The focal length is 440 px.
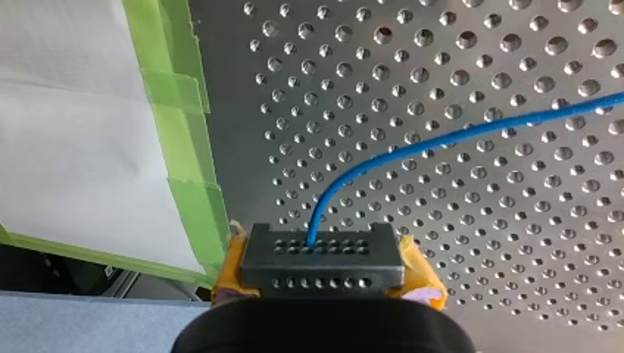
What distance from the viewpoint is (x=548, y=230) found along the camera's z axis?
28.1cm

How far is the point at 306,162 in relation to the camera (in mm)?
298

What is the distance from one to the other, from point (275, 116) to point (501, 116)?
0.429ft

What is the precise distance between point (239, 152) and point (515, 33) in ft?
0.602

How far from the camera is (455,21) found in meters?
0.212

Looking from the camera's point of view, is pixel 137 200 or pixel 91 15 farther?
pixel 137 200

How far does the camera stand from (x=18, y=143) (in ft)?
1.230

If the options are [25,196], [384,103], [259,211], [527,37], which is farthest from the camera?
[25,196]

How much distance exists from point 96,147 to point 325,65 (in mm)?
207

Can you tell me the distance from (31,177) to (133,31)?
0.218 metres

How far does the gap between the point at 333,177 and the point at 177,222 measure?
16.2 centimetres

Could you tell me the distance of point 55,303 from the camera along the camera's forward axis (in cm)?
44.8

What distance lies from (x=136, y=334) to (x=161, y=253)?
0.344ft

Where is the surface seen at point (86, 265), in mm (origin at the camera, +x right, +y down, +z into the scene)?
(-463, 156, 906)

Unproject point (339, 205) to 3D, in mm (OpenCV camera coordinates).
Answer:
(18, 12, 315)

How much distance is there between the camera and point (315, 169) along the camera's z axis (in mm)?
299

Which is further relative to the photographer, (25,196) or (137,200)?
(25,196)

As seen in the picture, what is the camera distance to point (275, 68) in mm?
257

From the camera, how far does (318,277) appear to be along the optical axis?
0.109 metres

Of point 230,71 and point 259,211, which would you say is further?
point 259,211

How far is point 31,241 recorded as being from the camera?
1.621 feet

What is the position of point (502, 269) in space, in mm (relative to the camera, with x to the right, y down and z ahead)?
(134, 57, 315)

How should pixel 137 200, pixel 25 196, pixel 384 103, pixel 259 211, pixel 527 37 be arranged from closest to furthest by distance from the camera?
pixel 527 37 < pixel 384 103 < pixel 259 211 < pixel 137 200 < pixel 25 196
